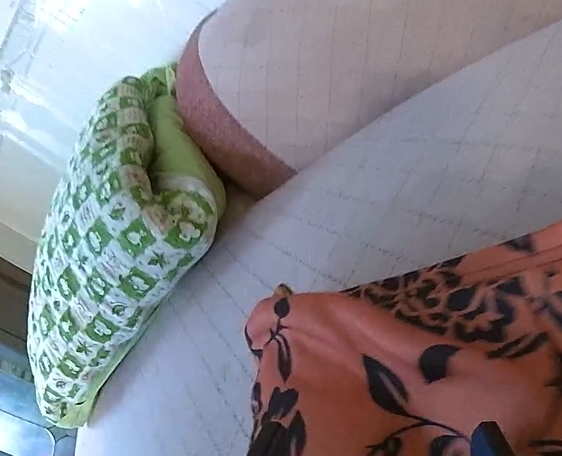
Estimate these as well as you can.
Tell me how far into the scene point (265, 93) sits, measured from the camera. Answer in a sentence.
In this image, the depth of point (265, 93) is roughly 46.6 centimeters.
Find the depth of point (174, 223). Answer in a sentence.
The range from the camera to point (174, 223) is 46.2 centimeters.
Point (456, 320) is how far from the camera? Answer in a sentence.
Point (456, 320) sits 14.9 centimeters from the camera.
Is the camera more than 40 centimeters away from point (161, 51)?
yes
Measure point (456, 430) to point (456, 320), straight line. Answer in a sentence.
The 3D distance between point (456, 430) and point (456, 320) comes to 4.6 centimeters.
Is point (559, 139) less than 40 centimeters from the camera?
yes
